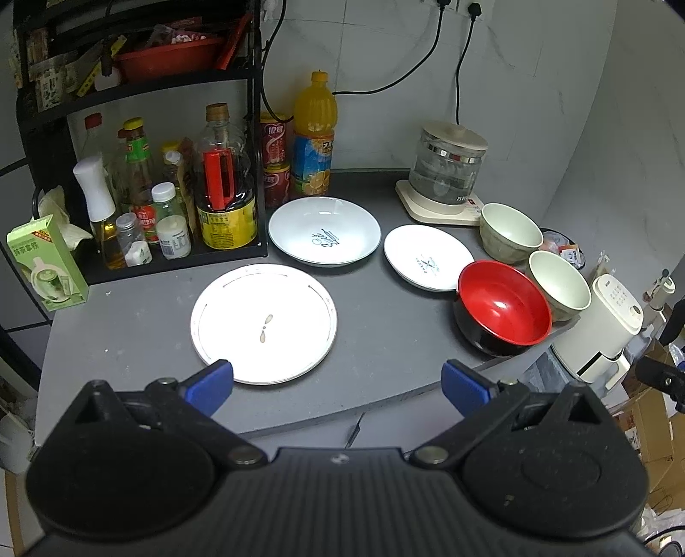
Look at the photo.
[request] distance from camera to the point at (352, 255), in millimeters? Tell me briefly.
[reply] I'd estimate 553 millimetres.
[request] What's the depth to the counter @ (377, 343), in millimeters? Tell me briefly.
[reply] I'd say 446 millimetres.
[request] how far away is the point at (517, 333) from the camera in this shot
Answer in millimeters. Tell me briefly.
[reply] 451 millimetres.
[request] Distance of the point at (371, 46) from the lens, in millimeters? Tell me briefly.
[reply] Close to 503 millimetres.
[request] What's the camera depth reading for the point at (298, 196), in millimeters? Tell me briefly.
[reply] It's 627 millimetres away.
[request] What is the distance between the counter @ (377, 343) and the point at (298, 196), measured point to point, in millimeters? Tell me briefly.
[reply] Around 348 millimetres.
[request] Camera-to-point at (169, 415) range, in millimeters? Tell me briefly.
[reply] Estimated at 72 millimetres.
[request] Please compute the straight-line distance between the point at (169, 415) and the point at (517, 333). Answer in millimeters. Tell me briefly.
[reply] Best guess: 505 millimetres.
